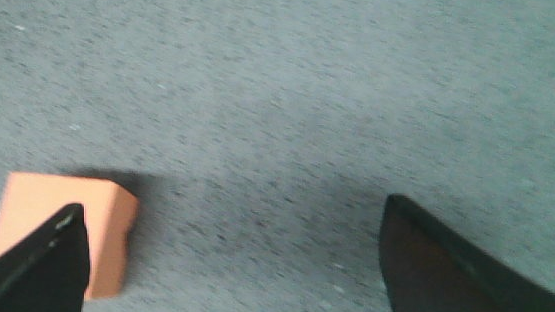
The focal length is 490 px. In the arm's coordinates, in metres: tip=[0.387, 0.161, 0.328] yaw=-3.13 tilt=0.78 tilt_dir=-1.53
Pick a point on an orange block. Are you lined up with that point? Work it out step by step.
Orange block: pixel (34, 195)
Where the gripper would land, going straight down: (257, 288)
Gap right in the image ≈ -0.119 m
Gap up in the image ≈ 0.046 m
Image right, in the arm's axes = (cos(yaw), sin(yaw)) = (cos(-3.13), sin(-3.13)) = (-1.000, -0.012)
Image up, in the arm's axes = (-sin(yaw), cos(yaw)) = (0.012, -1.000)
Move = gap right · image right + gap up · image up = -0.119 · (-1.000, -0.012) + 0.046 · (0.012, -1.000) = (0.120, -0.045) m
Goal = tip + move = (0.387, 0.161) + (0.120, -0.045) = (0.507, 0.116) m
Distance to move = √(0.120² + (-0.045)²) = 0.128 m
Lined up (within 0.02 m)? 0.128 ≥ 0.02, so no
